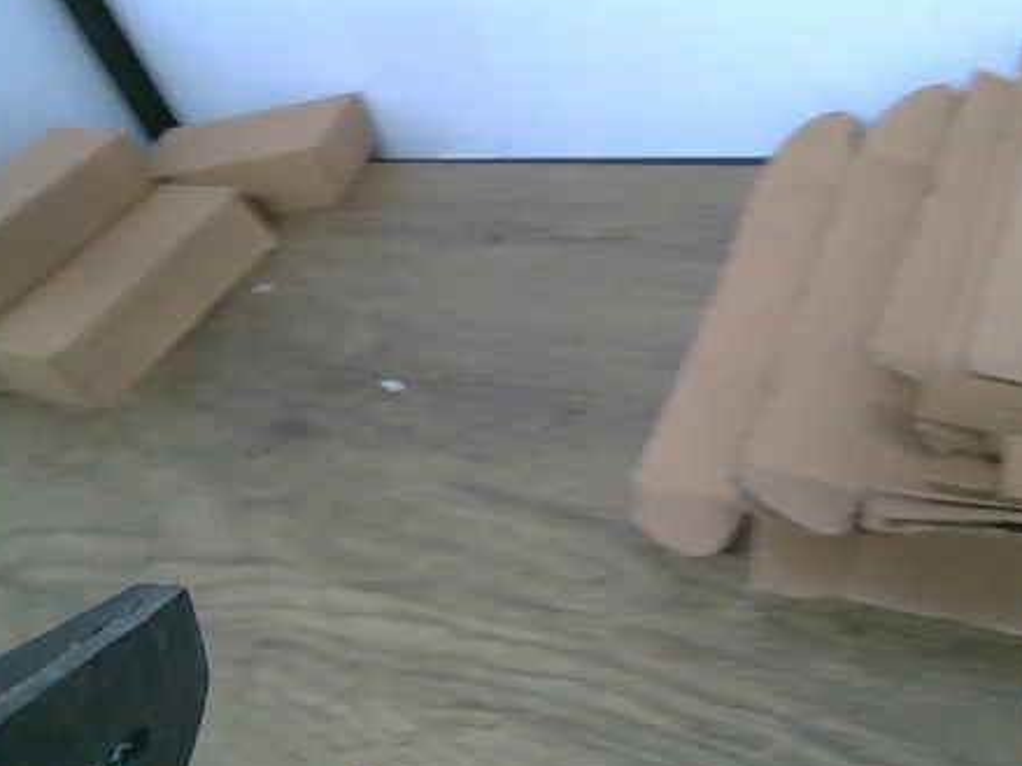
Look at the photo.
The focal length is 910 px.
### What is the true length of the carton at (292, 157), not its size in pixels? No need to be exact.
close to 6 inches

